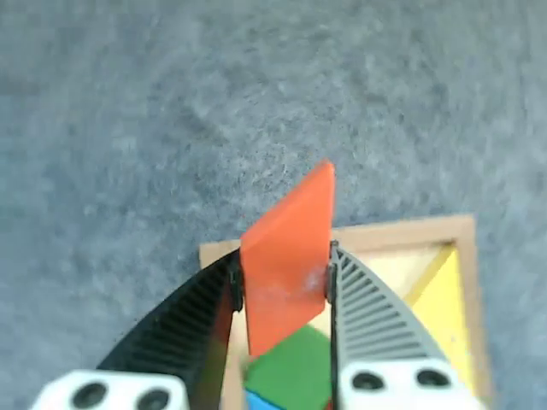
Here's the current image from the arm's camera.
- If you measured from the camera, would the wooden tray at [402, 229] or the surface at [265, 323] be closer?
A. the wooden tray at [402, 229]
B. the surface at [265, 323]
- B. the surface at [265, 323]
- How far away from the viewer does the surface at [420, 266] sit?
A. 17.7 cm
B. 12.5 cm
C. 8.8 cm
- A. 17.7 cm
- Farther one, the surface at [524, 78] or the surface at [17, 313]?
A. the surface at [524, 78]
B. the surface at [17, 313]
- A. the surface at [524, 78]
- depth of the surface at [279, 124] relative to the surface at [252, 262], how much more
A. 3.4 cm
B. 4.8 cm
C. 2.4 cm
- B. 4.8 cm
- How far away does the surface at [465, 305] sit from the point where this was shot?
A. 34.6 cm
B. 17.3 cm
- B. 17.3 cm
